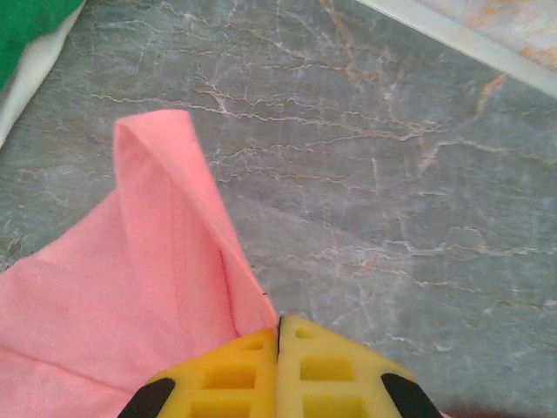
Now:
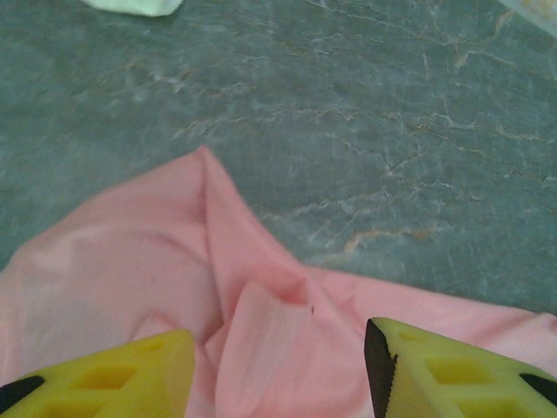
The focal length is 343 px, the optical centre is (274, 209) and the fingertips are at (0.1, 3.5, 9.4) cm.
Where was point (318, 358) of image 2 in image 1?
out of view
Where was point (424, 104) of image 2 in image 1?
[371, 229]
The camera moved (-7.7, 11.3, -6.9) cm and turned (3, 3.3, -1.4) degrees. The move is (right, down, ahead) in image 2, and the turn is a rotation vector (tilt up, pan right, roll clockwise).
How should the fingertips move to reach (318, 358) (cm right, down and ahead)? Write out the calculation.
Same point in image 1: out of view, so can't triangulate
Depth by eye ~ 22.2 cm
Right of the camera = (x - centre x) * depth / focal length = (318 - 274) * 22.2 / 343 = 2.8 cm
Down from the camera = (y - centre y) * depth / focal length = (358 - 209) * 22.2 / 343 = 9.6 cm
From the fingertips = (right, down, depth) - fingertips = (2.8, 9.6, 22.2) - (0.1, 3.5, 9.4) = (2.7, 6.1, 12.8) cm
Between the fingers? no
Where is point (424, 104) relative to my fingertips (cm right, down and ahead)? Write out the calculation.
Same point in image 1: (371, 229)
Lens distortion: small
With the camera's turn undone = (371, 229) rotated by (-3, -3.3, 1.4) degrees = (350, 249)
Disparity in y = 249 - 104 = 145 px
Pixels from centre = 249 - 209 = 40 px
Depth = (focal length * move down - pixels from centre * move ahead) / disparity = (343 * 11.3 - 40 * (-6.9)) / 145 = (3875.9 - (-276)) / 145 = 4151.9 / 145 = 28.6 cm
Right of the camera ~ 12.7 cm
Down from the camera ~ -8.9 cm
From the fingertips = (right, down, depth) - fingertips = (12.7, -8.9, 28.6) - (0.1, 3.5, 9.4) = (12.6, -12.4, 19.2) cm
Between the fingers? no
